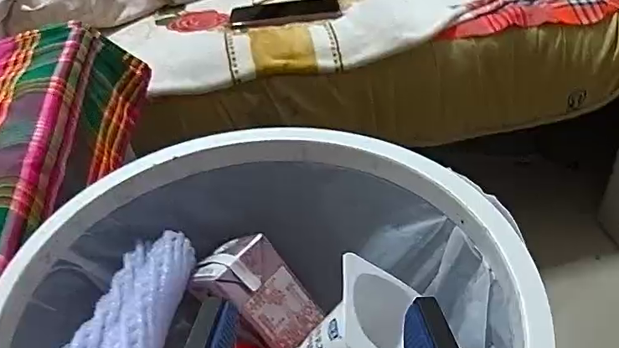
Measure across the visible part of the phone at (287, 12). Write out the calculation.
Physical size ≈ 15.8 cm
Edge pixels: (230, 19), (339, 6)
Size in pixels = √((339 - 230)² + (19 - 6)²) = 110 px
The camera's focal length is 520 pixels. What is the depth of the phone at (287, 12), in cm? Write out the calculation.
Depth = focal length × physical size / size in pixels = 520 × 15.8 / 110 = 74.7 cm
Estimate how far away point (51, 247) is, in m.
0.23
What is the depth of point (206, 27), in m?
0.70
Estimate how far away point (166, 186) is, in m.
0.27
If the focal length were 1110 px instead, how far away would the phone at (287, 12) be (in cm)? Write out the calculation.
Depth = focal length × physical size / size in pixels = 1110 × 15.8 / 110 = 159.4 cm
